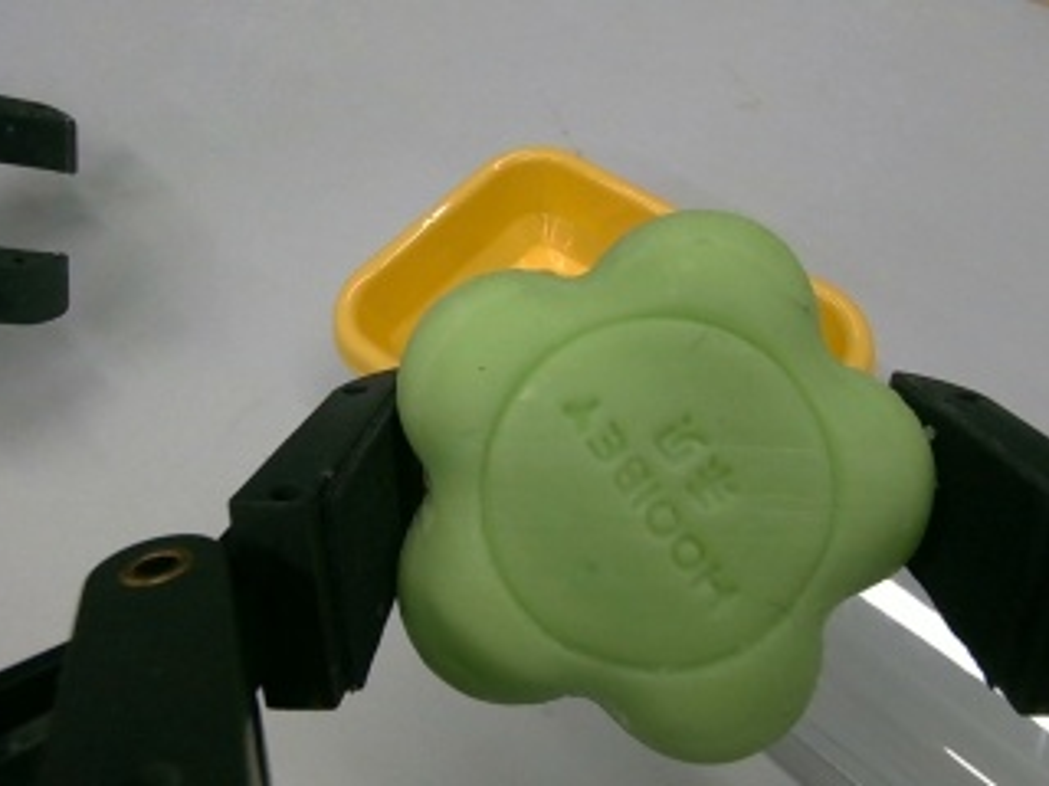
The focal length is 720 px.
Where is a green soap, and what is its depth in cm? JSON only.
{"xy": [680, 469], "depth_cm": 7.2}
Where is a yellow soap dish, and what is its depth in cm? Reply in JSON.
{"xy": [539, 214], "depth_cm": 23.2}
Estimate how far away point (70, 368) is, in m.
0.23
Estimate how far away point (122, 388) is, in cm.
22.9
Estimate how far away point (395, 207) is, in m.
0.26
